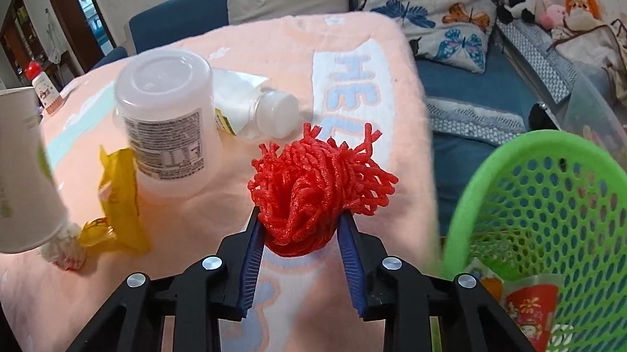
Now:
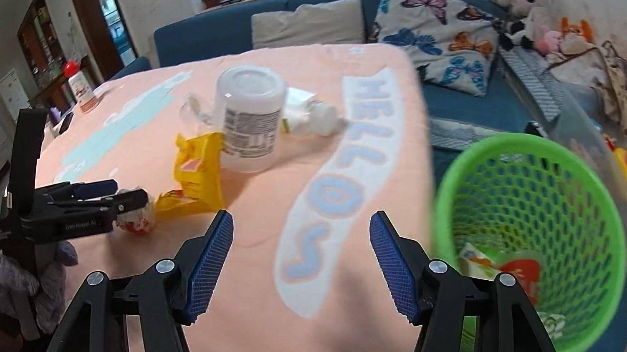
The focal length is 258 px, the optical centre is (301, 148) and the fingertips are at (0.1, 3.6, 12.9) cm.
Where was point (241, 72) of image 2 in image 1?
[148, 63]
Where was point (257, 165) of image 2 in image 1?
[186, 187]
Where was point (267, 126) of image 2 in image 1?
[182, 137]
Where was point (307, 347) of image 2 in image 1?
out of view
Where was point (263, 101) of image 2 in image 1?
[170, 103]
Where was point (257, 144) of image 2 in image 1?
[176, 162]
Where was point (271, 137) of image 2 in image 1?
[195, 150]
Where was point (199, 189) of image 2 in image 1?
[113, 224]
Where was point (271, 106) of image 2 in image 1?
[182, 109]
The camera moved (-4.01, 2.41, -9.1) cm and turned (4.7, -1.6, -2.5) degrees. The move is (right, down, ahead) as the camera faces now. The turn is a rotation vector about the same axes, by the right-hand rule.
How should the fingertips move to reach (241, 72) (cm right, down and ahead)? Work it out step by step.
Match in image 1: (148, 63)
Lens distortion: too large to triangulate
Estimated depth ~ 25.6 cm
Right of the camera ~ -6.3 cm
Down from the camera ~ -8.0 cm
From the fingertips = (right, down, depth) - fingertips = (-6.3, -8.0, 25.6) - (0.1, 3.6, 12.9) = (-6.4, -11.6, 12.7) cm
If I closed now, would that point be between the fingertips? no
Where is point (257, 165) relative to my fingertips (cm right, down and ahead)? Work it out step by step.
Match in image 1: (186, 187)
Lens distortion: too large to triangulate
Estimated depth ~ 28.2 cm
Right of the camera = (x - centre x) * depth / focal length = (257 - 301) * 28.2 / 258 = -4.8 cm
Down from the camera = (y - centre y) * depth / focal length = (165 - 148) * 28.2 / 258 = 1.9 cm
From the fingertips = (right, down, depth) - fingertips = (-4.8, 1.9, 28.2) - (0.1, 3.6, 12.9) = (-4.9, -1.7, 15.3) cm
If I closed now, would that point be between the fingertips? no
